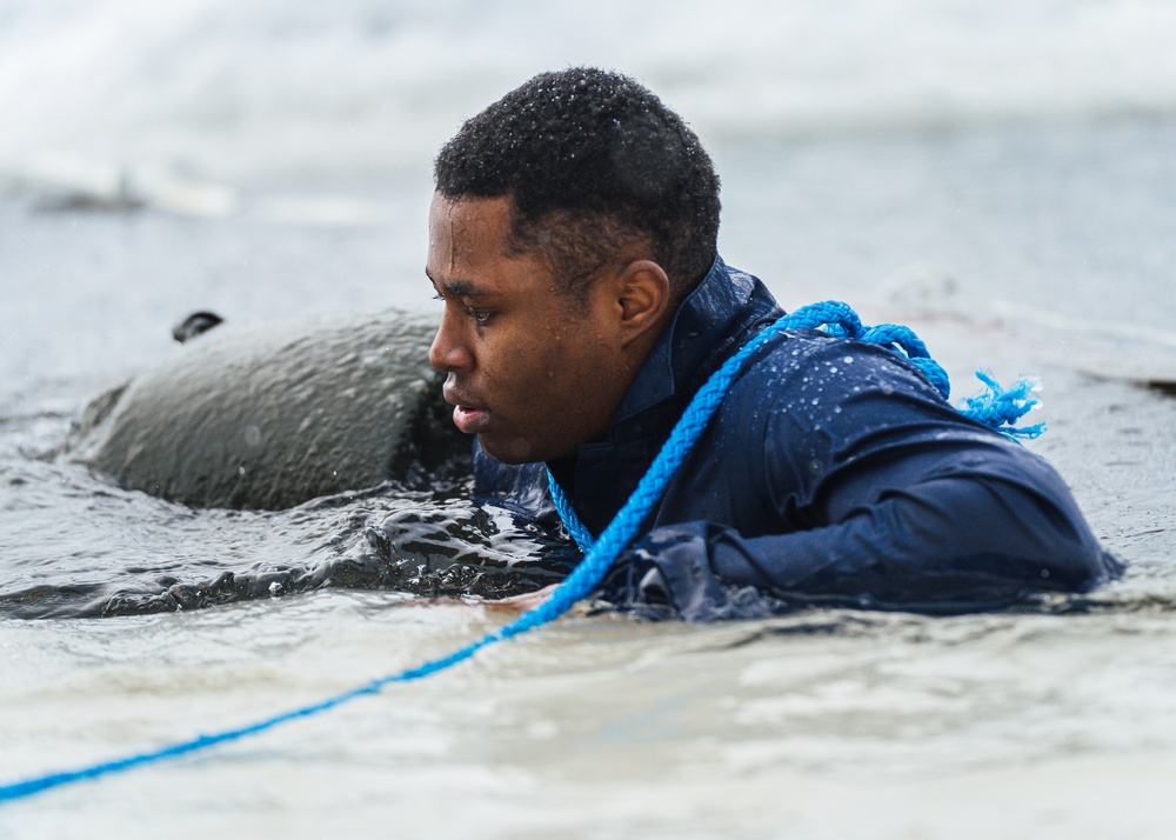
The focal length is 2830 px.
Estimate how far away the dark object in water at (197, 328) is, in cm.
1030.5
